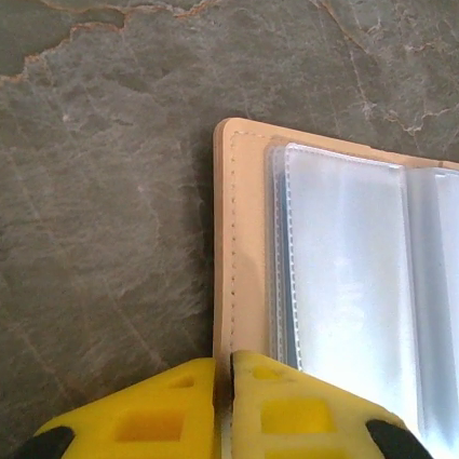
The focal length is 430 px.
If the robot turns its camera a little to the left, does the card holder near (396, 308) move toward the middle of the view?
no
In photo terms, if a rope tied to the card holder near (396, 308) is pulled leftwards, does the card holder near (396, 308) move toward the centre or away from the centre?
toward the centre
